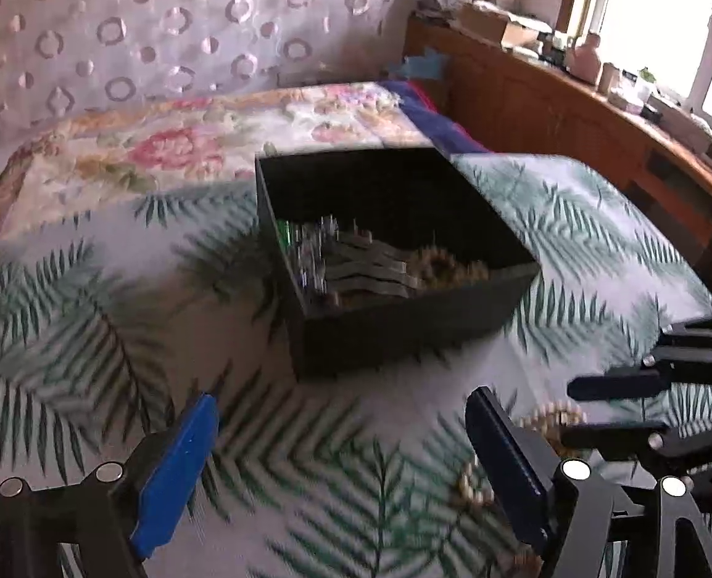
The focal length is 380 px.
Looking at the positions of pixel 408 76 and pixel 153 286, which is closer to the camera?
pixel 153 286

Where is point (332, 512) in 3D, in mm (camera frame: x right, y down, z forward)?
(-9, 97, 144)

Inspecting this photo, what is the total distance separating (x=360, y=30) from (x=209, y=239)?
79.82 inches

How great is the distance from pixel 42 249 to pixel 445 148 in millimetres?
1030

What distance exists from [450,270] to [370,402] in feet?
0.325

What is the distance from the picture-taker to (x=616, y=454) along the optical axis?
131 mm

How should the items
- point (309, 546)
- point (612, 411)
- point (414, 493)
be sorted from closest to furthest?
point (309, 546) → point (414, 493) → point (612, 411)

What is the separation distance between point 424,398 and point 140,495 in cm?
14.9

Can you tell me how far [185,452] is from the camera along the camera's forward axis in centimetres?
8.3

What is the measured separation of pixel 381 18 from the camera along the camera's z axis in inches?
67.71

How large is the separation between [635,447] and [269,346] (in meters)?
0.191

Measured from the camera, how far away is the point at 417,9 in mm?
1746

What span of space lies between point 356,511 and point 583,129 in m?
1.490

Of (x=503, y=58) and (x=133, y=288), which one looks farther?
(x=503, y=58)

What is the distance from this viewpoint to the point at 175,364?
18.1cm

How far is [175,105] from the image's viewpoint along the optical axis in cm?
107.9

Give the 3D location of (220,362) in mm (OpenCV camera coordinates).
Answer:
(-70, 38, 187)

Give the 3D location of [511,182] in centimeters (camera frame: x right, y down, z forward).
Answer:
(15.6, -10.7, 34.9)

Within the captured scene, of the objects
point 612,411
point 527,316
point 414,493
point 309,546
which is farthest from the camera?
point 527,316

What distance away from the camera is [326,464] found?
159 mm

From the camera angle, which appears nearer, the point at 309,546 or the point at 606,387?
the point at 309,546

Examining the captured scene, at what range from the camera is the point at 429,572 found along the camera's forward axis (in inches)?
5.04

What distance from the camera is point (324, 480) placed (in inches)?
6.05
